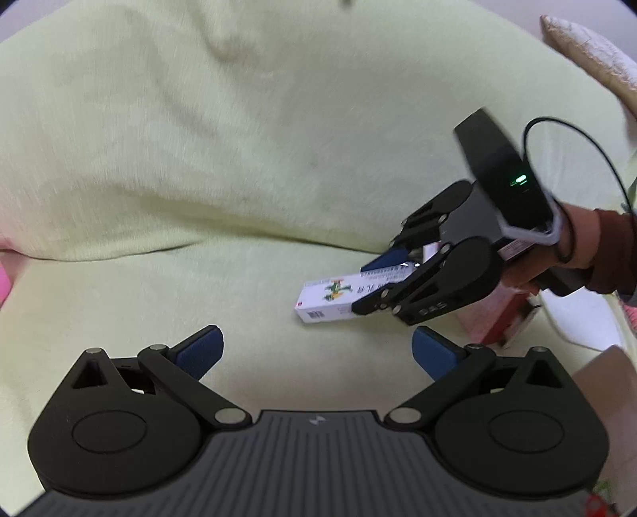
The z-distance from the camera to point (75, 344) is 28.2 cm.
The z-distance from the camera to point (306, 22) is 26.6 cm.
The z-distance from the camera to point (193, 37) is 27.0 cm.
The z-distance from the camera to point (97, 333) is 30.4 cm.
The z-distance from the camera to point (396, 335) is 36.5 cm.
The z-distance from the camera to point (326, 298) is 30.3 cm.
